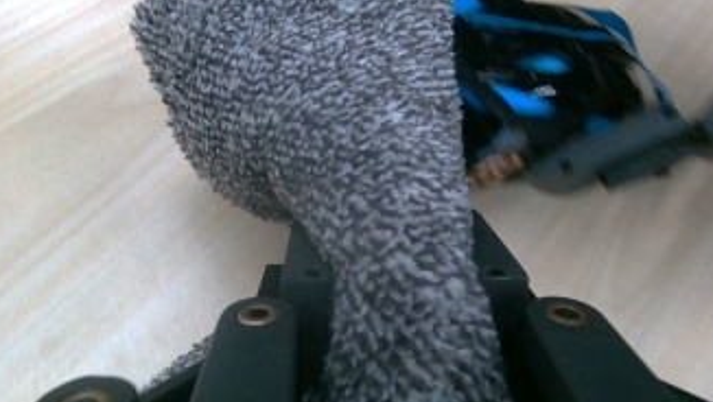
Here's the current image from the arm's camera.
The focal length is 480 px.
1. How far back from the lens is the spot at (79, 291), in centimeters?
13.8 cm.
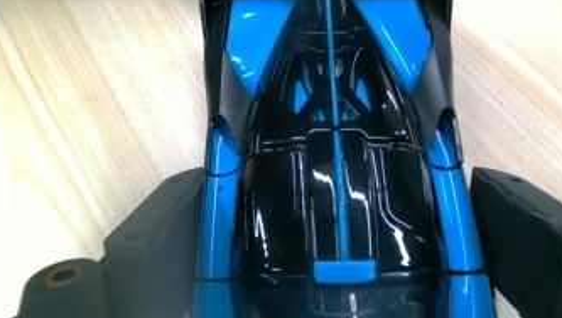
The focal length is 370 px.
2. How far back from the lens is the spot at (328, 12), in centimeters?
8.7 cm.
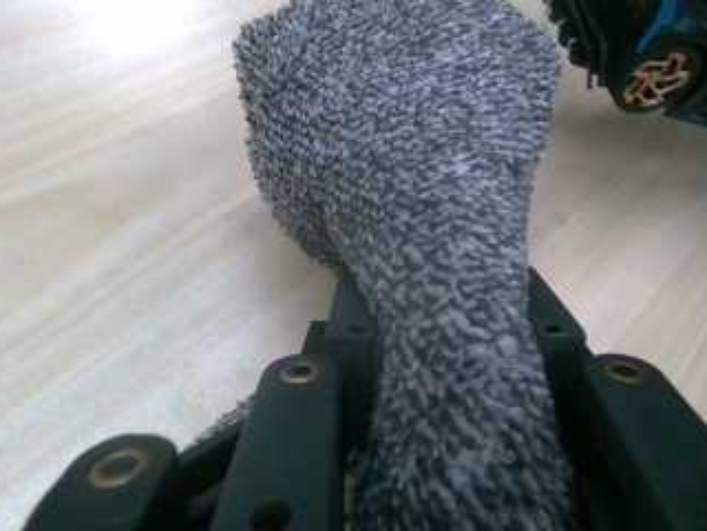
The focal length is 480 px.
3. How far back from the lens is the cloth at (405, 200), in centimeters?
8.1 cm.
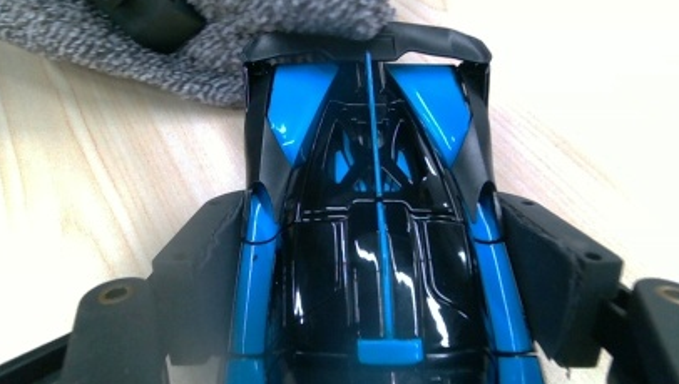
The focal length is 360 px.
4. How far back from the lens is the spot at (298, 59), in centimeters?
8.8 cm.
